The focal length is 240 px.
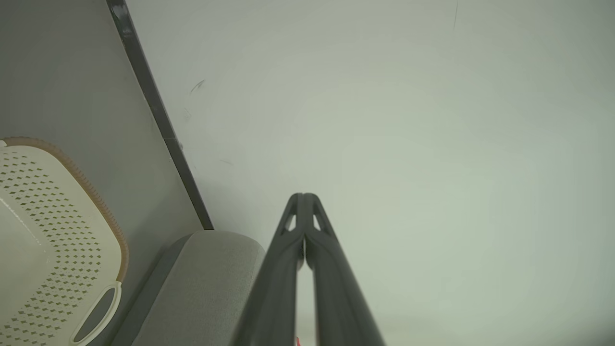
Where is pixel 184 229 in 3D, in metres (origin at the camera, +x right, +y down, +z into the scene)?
(-0.483, 0.245, 0.923)

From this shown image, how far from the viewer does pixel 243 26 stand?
2.034 feet

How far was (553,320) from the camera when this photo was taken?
1327 mm

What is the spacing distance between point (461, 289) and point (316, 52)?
1.32m

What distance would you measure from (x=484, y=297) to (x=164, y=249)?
1.54 m

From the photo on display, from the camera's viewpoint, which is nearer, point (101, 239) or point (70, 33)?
point (101, 239)

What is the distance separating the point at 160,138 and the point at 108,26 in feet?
1.12

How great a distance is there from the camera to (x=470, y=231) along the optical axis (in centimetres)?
96.7

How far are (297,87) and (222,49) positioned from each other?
0.23m

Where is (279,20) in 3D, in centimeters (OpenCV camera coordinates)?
(-7.3, -38.6, 61.1)

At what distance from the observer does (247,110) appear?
2.440ft

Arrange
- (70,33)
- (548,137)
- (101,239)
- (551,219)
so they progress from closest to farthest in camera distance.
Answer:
(101,239) < (70,33) < (548,137) < (551,219)

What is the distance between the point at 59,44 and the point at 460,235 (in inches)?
54.69

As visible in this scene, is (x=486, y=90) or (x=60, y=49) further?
(x=486, y=90)

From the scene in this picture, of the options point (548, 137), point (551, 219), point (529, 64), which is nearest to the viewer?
point (529, 64)

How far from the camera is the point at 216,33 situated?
0.63m

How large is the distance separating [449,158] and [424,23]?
0.43 metres

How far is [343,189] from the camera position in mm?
887

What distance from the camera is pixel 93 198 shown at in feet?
1.25

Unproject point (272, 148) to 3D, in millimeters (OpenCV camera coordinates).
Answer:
(-118, -66, 809)

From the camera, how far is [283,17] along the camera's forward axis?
1.992ft

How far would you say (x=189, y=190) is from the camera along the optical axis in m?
0.92

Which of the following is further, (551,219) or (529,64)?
(551,219)
